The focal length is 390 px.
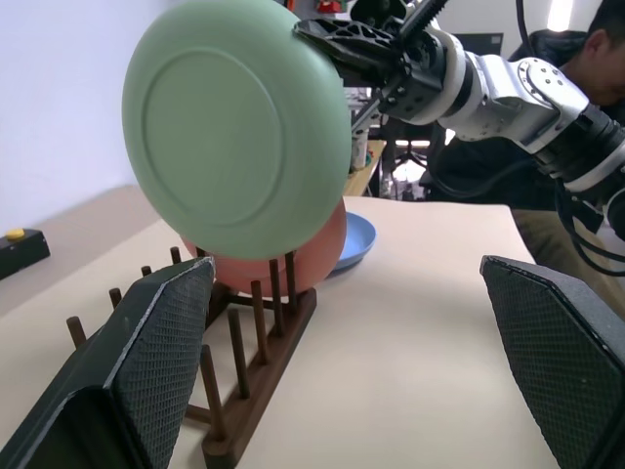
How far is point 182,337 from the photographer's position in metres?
0.079

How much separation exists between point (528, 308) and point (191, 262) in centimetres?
7.6

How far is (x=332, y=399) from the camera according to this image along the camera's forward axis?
0.976 feet

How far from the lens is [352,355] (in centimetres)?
34.4

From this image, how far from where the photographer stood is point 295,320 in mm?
374

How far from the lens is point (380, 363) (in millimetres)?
332

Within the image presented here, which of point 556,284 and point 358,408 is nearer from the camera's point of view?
point 556,284

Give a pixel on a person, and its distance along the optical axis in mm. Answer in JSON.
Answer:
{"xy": [605, 44], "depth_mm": 858}

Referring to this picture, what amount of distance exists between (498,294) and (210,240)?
9.46 inches

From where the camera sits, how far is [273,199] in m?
0.258

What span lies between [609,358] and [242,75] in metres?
0.227

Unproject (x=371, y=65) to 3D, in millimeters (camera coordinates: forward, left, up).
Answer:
(254, -38, 113)

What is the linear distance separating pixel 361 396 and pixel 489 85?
0.259 meters

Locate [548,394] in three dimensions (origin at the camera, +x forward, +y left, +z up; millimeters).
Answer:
(74, -45, -30)

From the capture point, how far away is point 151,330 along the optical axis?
0.221 feet

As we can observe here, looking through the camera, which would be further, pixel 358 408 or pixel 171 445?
pixel 358 408

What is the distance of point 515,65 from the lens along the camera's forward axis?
0.316 m
